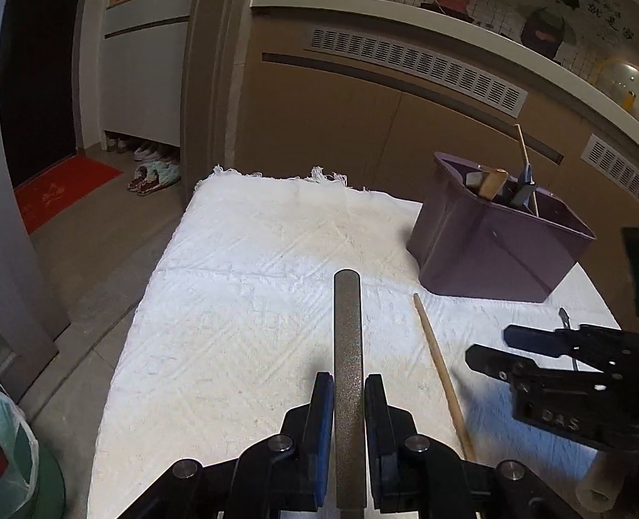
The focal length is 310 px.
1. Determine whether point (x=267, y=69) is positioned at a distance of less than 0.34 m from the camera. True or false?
False.
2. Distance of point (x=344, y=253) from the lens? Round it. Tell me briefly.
Roughly 0.29 m.
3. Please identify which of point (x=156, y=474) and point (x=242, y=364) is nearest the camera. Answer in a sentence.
Point (x=156, y=474) is in front.
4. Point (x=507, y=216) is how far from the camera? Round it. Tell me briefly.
About 0.22 m.
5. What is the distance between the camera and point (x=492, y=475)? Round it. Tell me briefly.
0.05 m.
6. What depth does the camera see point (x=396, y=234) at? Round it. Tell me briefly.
About 0.34 m.
